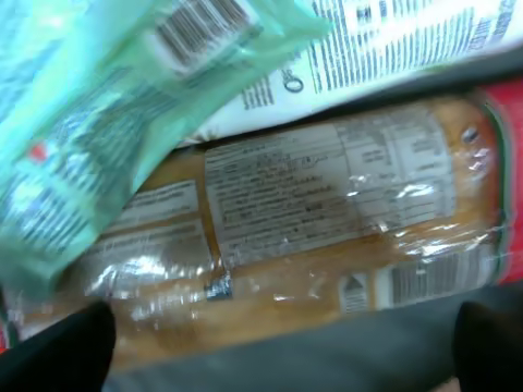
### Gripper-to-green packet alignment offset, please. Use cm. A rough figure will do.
Left by 4 cm, up by 6 cm.

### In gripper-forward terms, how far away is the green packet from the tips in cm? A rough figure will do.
3 cm.

